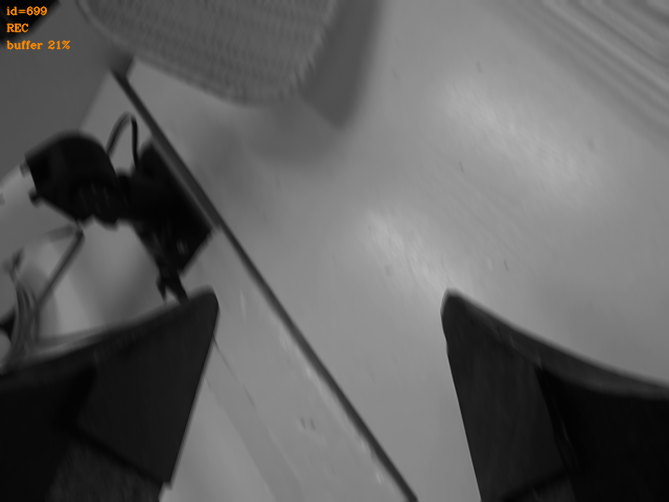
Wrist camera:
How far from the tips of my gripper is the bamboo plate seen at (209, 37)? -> 31.1 cm
